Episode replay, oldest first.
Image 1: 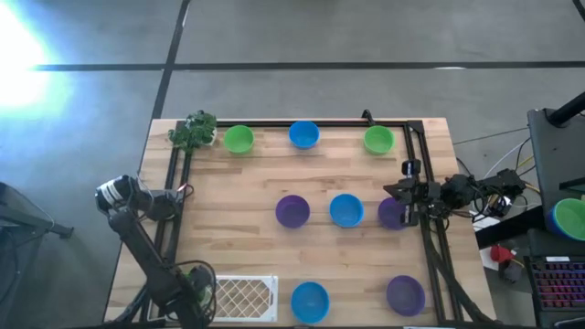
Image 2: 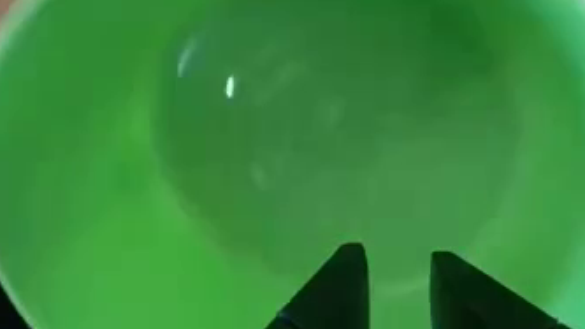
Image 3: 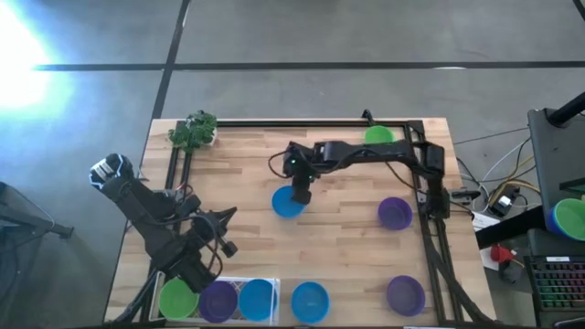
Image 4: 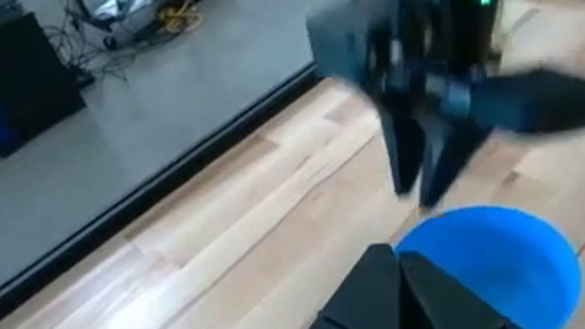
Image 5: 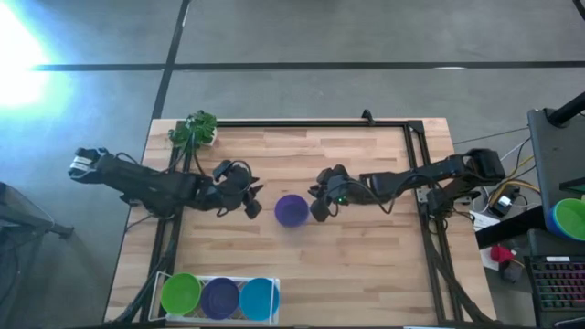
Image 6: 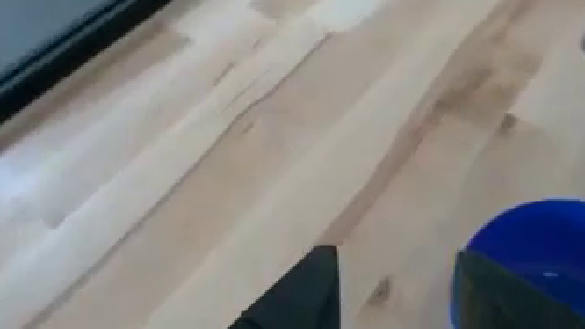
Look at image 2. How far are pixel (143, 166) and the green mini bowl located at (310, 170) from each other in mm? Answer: 41 millimeters or so.
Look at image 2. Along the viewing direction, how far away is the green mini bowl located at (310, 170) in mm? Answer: It's roughly 146 millimeters from the lens.
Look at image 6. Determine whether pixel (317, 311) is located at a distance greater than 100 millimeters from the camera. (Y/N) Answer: N
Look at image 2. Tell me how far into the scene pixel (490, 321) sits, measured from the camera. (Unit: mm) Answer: It's 73 millimeters away.
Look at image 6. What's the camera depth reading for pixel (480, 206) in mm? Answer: 326 millimeters, roughly.
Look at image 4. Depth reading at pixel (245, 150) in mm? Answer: Around 601 millimeters.
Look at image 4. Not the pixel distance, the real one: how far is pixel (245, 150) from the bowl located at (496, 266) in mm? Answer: About 307 millimeters.
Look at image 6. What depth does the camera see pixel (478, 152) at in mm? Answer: It's roughly 349 millimeters from the lens.
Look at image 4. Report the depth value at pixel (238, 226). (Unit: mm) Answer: Somewhere near 511 millimeters.
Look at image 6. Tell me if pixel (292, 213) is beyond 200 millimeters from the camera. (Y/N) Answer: Y
